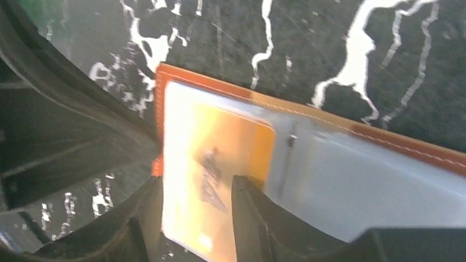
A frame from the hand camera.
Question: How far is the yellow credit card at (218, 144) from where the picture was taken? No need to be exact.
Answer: 16 cm

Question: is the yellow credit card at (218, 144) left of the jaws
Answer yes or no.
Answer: No

